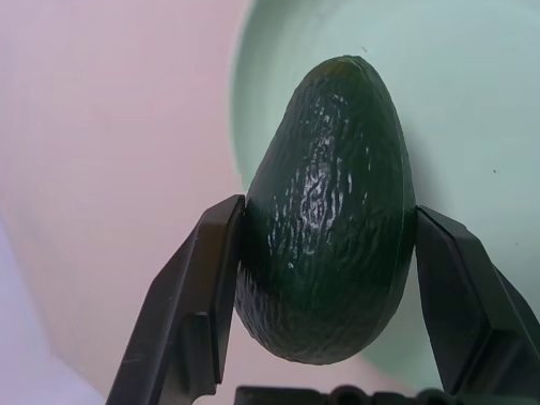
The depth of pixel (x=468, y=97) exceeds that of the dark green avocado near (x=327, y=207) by 3.5cm.
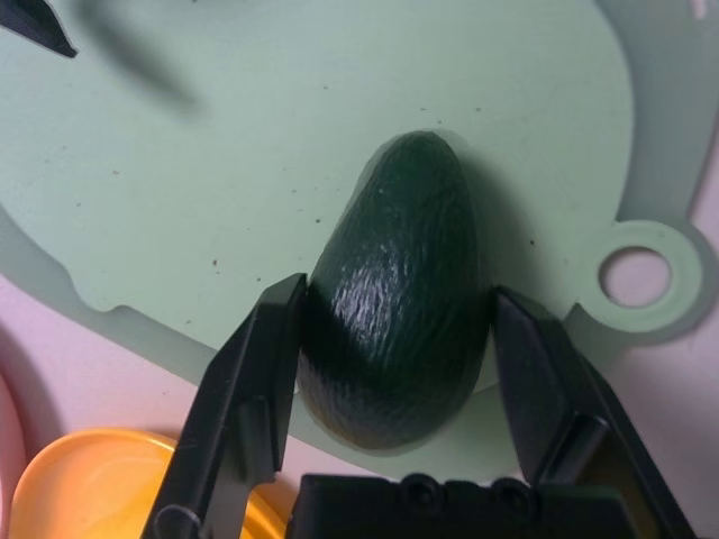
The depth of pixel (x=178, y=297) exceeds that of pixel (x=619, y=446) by 12.5cm.
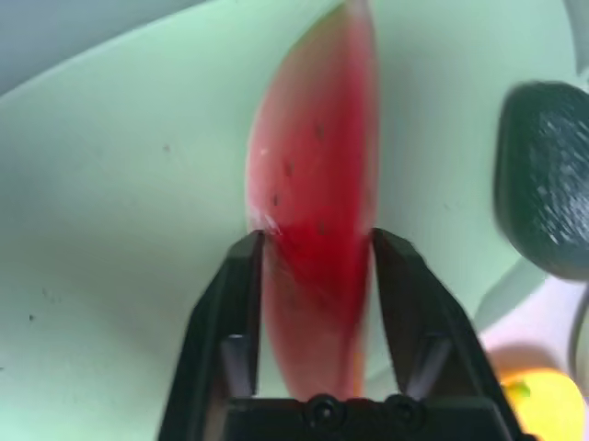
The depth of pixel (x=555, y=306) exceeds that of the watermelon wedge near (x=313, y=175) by 10.4cm.
